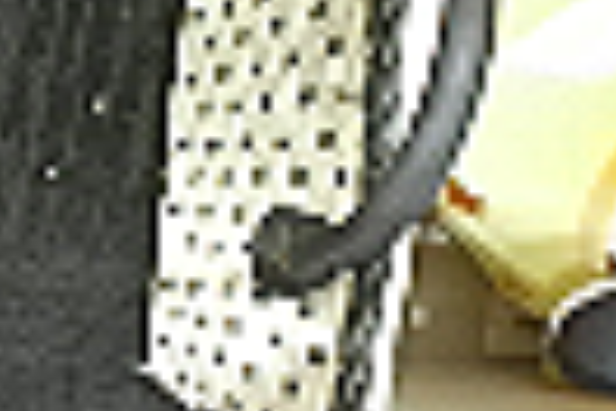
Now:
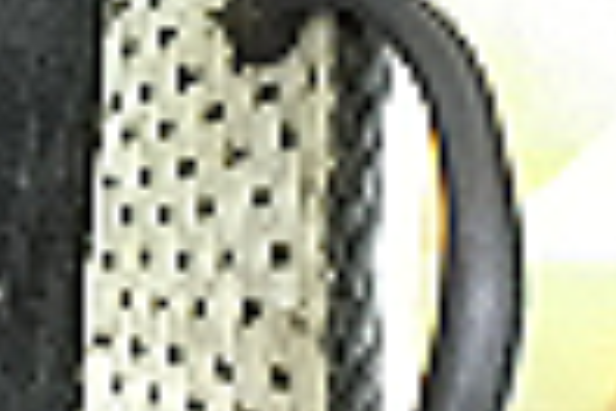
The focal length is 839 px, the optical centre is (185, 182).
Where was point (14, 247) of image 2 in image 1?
[115, 66]
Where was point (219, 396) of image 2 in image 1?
[278, 162]
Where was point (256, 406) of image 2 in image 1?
[307, 163]
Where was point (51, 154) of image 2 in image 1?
out of view
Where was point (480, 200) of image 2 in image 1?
out of view
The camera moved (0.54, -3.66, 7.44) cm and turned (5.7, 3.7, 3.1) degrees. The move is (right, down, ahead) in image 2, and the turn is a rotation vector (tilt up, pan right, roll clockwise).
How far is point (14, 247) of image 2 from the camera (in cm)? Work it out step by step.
Same point in image 1: (115, 66)
Lens distortion: small
Corrected for the turn = (115, 66) rotated by (-5.7, -3.7, -3.1) degrees = (57, 155)
Parallax in y = 155 - 247 = -92 px
Pixels from centre = 155 - 182 = -27 px
Depth = (focal length × move down - pixels from centre × move ahead) / parallax = (839 × (-3.66) - (-27) × 7.44) / (-92) = (-3070.74 - (-200.88)) / (-92) = -2869.86 / (-92) = 31.2 cm
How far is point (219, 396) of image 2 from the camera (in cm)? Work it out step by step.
Same point in image 1: (278, 162)
Lens distortion: small
Corrected for the turn = (278, 162) rotated by (-5.7, -3.7, -3.1) degrees = (225, 242)
Parallax in y = 242 - 396 = -154 px
Pixels from centre = 242 - 182 = 60 px
Depth = (focal length × move down - pixels from centre × move ahead) / parallax = (839 × (-3.66) - 60 × 7.44) / (-154) = (-3070.74 - 446.4) / (-154) = -3517.14 / (-154) = 22.8 cm
